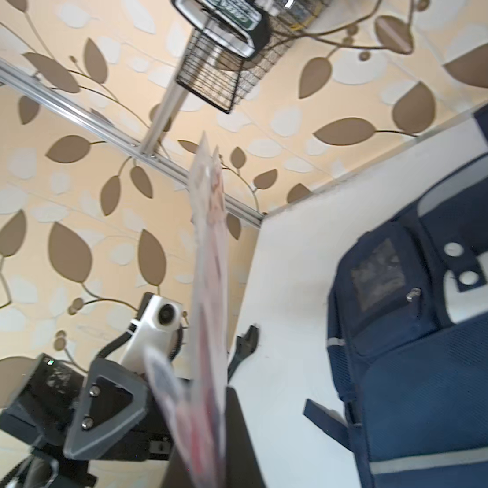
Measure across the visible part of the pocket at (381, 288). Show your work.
Physical size ≈ 13.0 cm
Edge pixels: (341, 304), (427, 271)
Size in the image = √((427 − 341)² + (304 − 271)²) = 92 px
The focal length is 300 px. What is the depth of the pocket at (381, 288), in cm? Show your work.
Distance from the camera = focal length × physical size / size in the image = 300 × 13.0 / 92 = 42.4 cm
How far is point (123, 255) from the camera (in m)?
0.80
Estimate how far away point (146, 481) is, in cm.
71.0
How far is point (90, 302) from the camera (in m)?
0.74
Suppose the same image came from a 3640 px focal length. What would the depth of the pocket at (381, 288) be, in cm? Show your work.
Distance from the camera = focal length × physical size / size in the image = 3640 × 13.0 / 92 = 514.3 cm
